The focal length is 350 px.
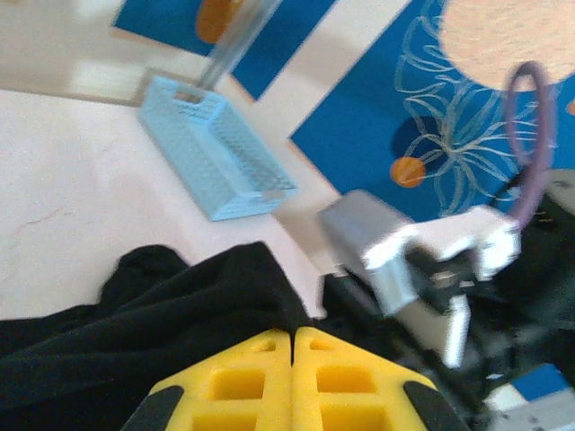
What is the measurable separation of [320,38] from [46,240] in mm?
602

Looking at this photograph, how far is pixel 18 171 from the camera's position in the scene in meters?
0.415

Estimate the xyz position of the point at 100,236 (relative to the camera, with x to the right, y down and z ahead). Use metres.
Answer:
(-0.232, 0.027, 0.433)

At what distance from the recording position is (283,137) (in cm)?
78.0

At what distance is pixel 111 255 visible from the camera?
1.398ft

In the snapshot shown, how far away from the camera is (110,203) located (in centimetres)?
48.1

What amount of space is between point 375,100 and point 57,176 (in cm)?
55.3

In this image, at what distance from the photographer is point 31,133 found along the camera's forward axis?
0.468 m

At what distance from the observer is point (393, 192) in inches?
27.71

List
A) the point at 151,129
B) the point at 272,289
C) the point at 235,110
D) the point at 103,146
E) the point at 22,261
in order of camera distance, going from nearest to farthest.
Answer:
1. the point at 272,289
2. the point at 22,261
3. the point at 103,146
4. the point at 151,129
5. the point at 235,110

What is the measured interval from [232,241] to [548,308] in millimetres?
493

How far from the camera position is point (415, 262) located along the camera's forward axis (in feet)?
0.417

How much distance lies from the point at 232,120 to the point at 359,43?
1.022ft

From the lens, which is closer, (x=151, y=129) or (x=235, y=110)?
(x=151, y=129)

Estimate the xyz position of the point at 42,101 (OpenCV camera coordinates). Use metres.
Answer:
(-0.368, -0.171, 0.524)

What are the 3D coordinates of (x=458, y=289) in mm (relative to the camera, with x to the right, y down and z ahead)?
(65, 28, 133)

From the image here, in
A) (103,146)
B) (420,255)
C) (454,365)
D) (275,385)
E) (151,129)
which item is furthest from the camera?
(151,129)

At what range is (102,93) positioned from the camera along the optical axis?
2.117ft

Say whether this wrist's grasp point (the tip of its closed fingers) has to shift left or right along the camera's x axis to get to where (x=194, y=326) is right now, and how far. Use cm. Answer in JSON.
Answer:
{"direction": "left", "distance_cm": 2.9}

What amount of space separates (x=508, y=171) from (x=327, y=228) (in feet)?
1.972

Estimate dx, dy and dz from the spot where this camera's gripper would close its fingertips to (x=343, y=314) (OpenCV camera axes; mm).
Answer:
(28, 18, 93)

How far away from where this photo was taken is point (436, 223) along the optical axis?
0.443 ft

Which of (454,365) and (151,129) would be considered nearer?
(454,365)

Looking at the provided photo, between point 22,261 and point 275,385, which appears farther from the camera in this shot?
point 22,261

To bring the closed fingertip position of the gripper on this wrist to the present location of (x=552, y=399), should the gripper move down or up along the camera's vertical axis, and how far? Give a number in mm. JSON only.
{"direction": "down", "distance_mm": 170}

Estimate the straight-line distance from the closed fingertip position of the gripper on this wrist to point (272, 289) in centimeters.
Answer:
1.7

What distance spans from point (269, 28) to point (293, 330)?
0.787m
